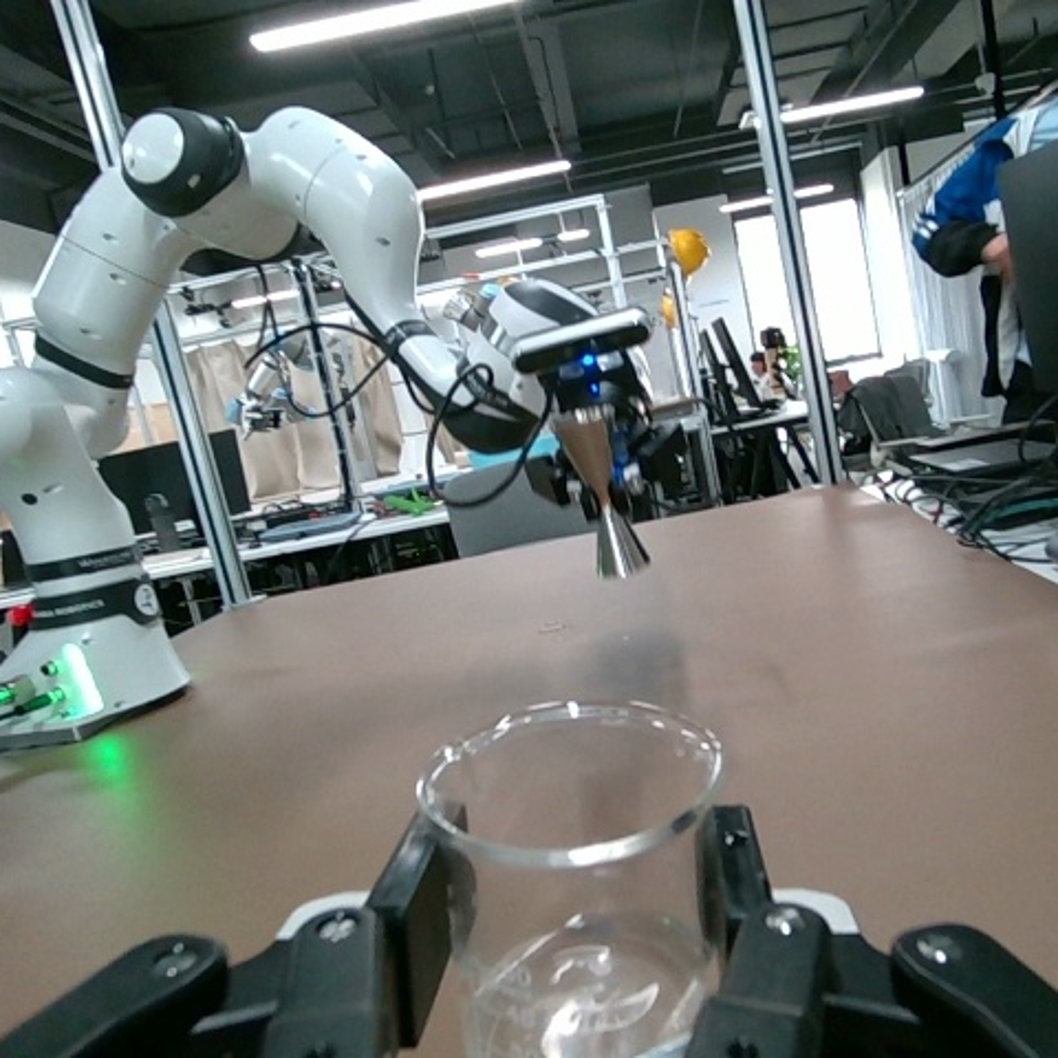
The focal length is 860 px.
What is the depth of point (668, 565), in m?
1.22
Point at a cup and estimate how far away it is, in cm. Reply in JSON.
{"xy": [565, 814], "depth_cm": 16.6}
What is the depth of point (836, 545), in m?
1.14
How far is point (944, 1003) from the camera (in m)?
0.10
